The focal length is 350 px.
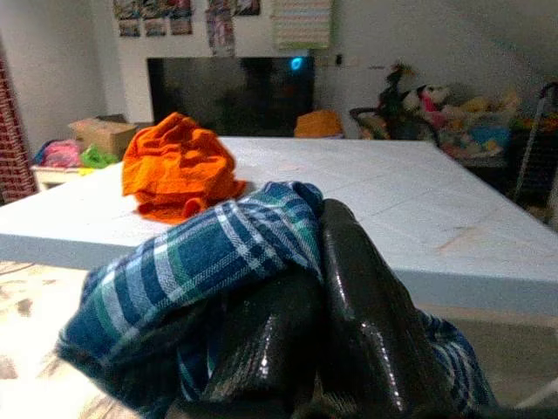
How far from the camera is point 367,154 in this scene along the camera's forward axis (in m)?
0.916

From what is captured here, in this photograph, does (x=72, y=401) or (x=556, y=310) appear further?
(x=72, y=401)

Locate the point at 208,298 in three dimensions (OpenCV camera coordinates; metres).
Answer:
(-0.014, 0.019, 0.070)

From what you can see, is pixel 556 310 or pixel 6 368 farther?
pixel 6 368

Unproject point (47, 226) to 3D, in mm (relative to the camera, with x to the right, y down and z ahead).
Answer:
(-313, 29, 472)

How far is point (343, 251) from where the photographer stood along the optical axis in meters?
0.069

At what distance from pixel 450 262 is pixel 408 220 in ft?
0.378

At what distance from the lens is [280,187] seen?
9.2 cm

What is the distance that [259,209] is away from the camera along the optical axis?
76mm

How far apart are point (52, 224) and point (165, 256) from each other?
49.9 centimetres

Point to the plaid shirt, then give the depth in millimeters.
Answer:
(201, 263), 66 millimeters

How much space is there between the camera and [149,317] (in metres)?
0.067

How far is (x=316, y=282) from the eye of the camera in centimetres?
6.5

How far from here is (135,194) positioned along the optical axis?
490 mm

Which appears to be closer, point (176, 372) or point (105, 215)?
point (176, 372)

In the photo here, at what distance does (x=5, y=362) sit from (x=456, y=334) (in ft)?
5.240

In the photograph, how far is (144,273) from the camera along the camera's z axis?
0.069 meters

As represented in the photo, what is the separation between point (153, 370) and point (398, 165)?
0.815 meters
